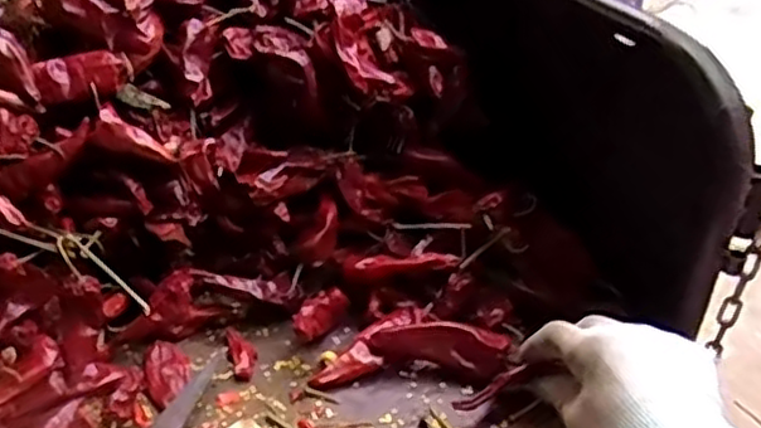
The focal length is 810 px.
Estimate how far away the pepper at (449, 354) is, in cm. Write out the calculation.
Endpoints: (374, 333), (508, 368)
Actual size ~ 9.8 cm
Apparent size = sqrt((508 - 374)**2 + (368 - 333)**2) = 138 px
Depth = focal length * actual size / apparent size = 810 * 9.8 / 138 = 57.5 cm
